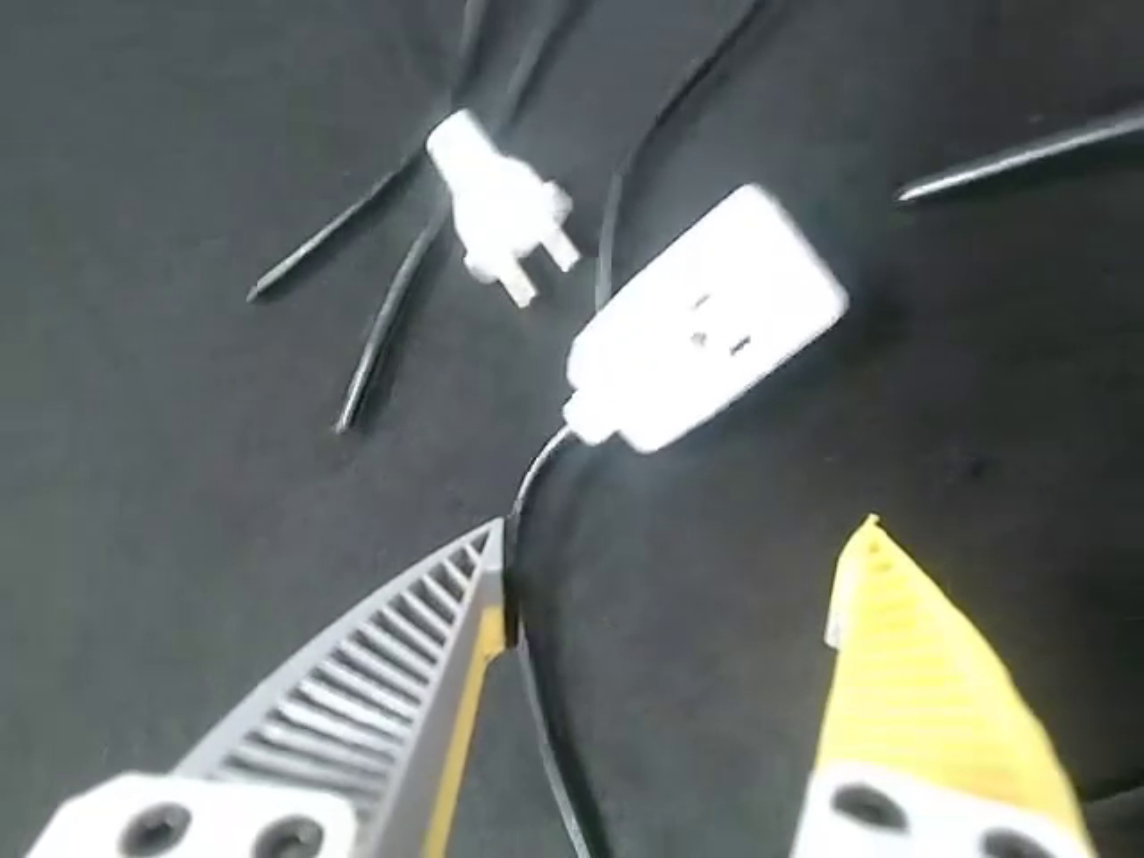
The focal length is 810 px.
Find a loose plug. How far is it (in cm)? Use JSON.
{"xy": [497, 213], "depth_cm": 19.0}
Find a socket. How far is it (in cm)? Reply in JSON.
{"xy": [715, 329], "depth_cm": 16.0}
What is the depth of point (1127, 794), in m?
0.149
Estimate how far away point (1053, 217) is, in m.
0.162
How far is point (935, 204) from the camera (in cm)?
17.0
